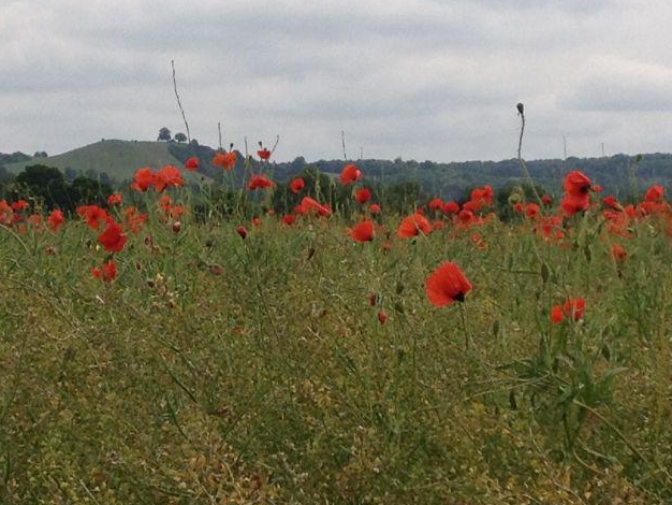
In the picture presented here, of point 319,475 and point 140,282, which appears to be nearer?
point 319,475

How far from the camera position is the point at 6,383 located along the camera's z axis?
2478 millimetres

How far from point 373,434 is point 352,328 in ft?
2.67

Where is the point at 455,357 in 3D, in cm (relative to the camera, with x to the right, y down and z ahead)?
(33, 29, 278)

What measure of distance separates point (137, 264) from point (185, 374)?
1.81 meters

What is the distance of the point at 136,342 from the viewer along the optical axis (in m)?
2.69

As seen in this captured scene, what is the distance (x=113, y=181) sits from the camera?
7.93m

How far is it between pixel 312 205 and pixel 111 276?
0.87 meters

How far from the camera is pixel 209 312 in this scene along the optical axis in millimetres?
2983

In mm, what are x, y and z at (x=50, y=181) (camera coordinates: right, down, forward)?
(-2756, -690, 9682)

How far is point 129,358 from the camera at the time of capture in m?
2.60

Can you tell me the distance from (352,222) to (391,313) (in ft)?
13.1

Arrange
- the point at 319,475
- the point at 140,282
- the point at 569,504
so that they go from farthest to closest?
the point at 140,282, the point at 319,475, the point at 569,504

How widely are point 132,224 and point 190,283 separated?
56.2 inches

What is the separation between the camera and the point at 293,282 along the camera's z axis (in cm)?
350

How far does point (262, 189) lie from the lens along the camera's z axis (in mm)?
5841

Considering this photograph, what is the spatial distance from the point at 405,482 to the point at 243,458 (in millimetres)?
391

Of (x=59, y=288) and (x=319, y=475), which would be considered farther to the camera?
(x=59, y=288)

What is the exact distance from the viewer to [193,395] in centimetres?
261

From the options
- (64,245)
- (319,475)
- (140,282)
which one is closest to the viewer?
(319,475)

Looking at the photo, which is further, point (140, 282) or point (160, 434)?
point (140, 282)

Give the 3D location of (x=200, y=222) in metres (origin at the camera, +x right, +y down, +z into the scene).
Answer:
(-0.86, -0.19, 6.33)

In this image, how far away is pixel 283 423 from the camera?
251 cm
